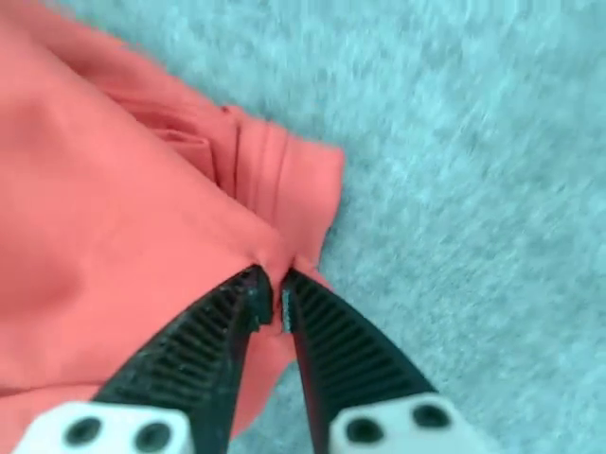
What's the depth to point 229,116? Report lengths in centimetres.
13.8 centimeters
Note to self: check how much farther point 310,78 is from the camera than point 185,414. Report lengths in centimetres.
7.0 centimeters
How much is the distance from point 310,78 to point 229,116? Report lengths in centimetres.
3.3 centimeters
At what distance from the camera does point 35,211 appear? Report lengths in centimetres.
13.7 centimeters
